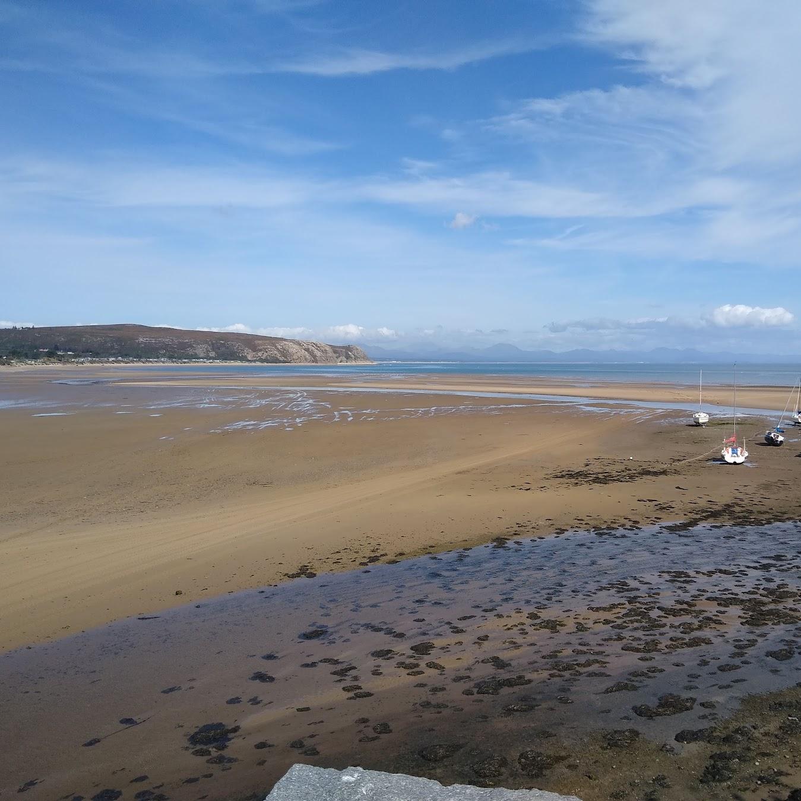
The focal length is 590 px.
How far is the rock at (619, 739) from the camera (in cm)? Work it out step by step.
Opposite edges: (603, 737), (640, 734)
Real size ≈ 34.7 cm
Size in the image = sqrt((640 - 603)^2 + (737 - 734)^2) = 37 px
Distance from the camera = focal length * real size / size in the image = 590 * 34.7 / 37 = 553.3 cm
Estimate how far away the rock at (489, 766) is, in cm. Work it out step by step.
Opposite edges: (473, 774), (508, 762)
Real size ≈ 30.9 cm
Size in the image = sqrt((508 - 473)^2 + (774 - 762)^2) = 37 px
Distance from the camera = focal length * real size / size in the image = 590 * 30.9 / 37 = 492.7 cm
